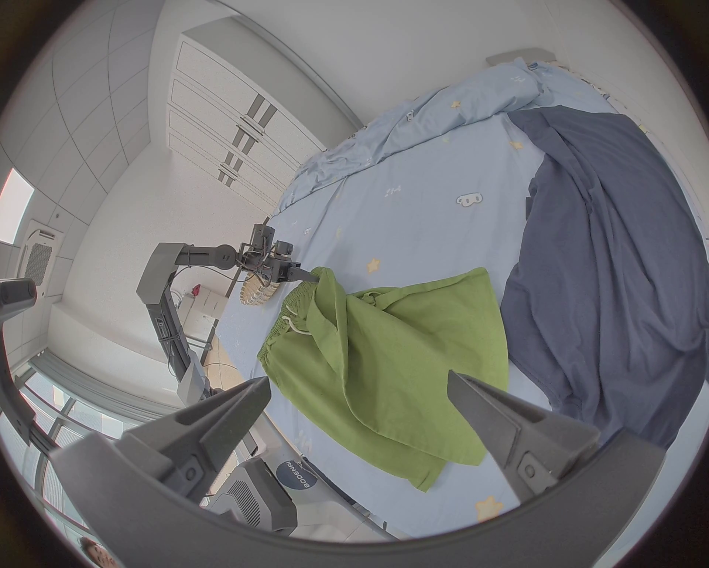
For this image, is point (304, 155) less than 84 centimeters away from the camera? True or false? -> false
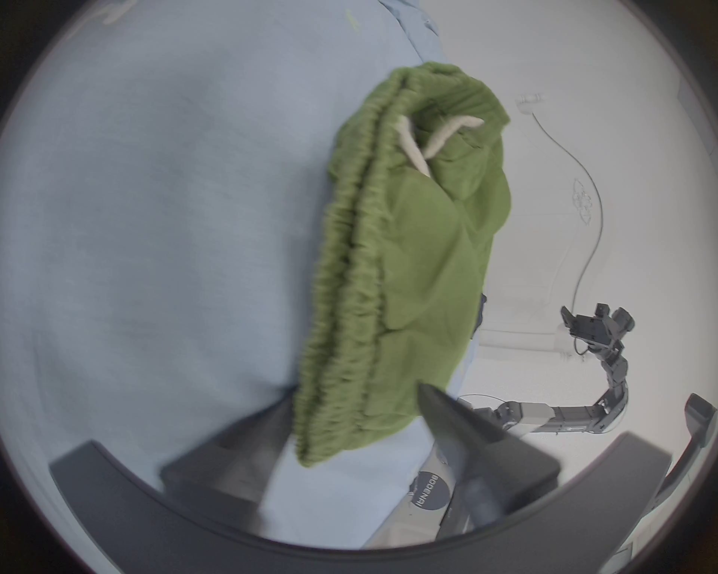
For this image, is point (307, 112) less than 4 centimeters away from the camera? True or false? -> false
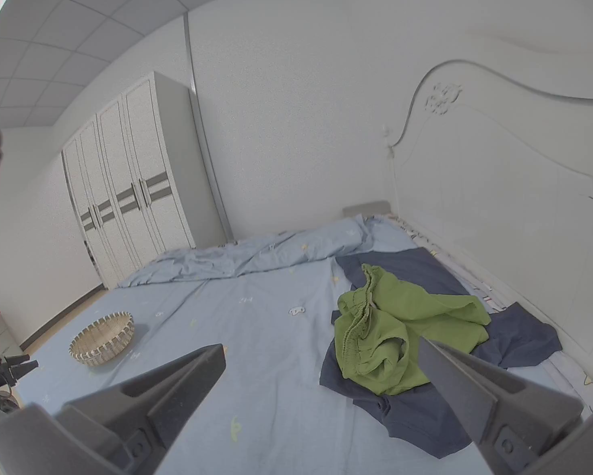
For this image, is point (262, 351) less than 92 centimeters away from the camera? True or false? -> true
